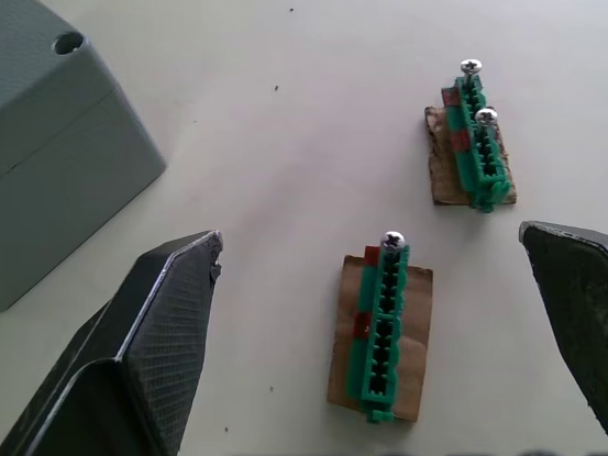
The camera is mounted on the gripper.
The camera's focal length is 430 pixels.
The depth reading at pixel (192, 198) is 148mm.
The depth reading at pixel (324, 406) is 115mm.
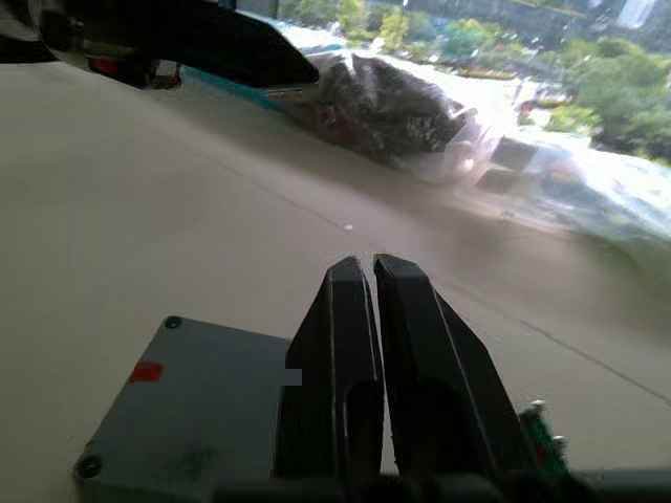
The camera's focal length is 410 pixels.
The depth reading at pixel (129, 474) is 123mm.
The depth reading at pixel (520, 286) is 332mm.
